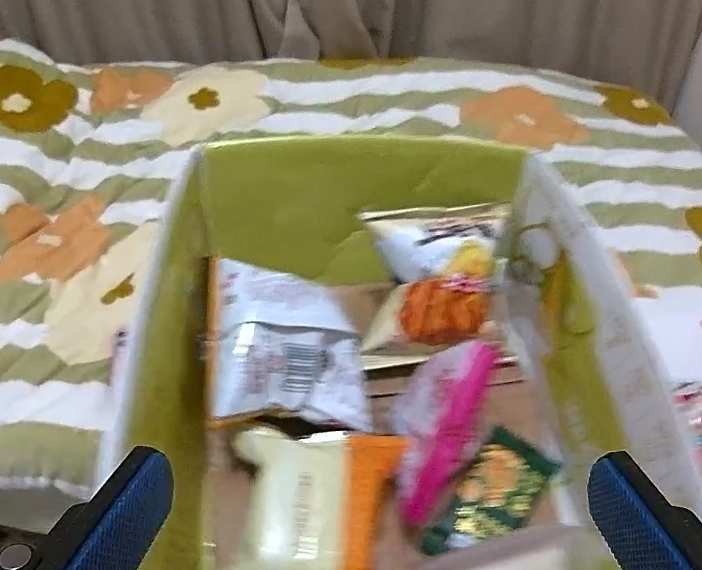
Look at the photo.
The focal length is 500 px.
- what's the real distance pixel (656, 151) to pixel (423, 218)
Use centimetres. No need to be exact.
- 92 centimetres
- Estimate depth: pixel (323, 502). Use centimetres. No need to be exact.
- 22 centimetres
- How far from the camera would you say pixel (108, 93) is? Use centimetres. No need to be exact.
- 100 centimetres
- Range to pixel (18, 336)? Use centimetres. No need to be exact.
- 56 centimetres
